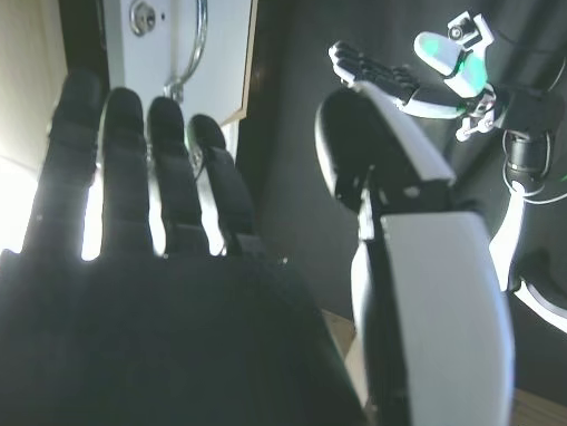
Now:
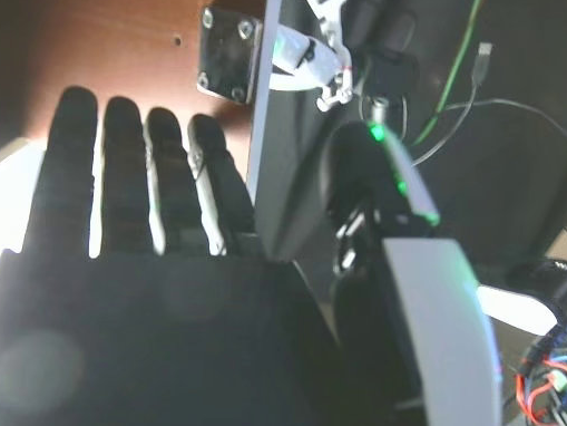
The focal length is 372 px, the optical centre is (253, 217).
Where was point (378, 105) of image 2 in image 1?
[518, 140]
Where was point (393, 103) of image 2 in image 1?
[535, 138]
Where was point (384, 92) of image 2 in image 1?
[526, 127]
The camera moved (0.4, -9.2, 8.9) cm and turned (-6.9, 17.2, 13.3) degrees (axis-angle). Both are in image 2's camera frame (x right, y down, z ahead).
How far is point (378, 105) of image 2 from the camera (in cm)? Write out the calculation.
Match in image 1: (518, 140)
Lens distortion: too large to triangulate
Estimated depth: about 49.7 cm
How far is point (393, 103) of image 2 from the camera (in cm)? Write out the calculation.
Match in image 1: (535, 138)
Lens distortion: too large to triangulate
Estimated depth: about 49.3 cm
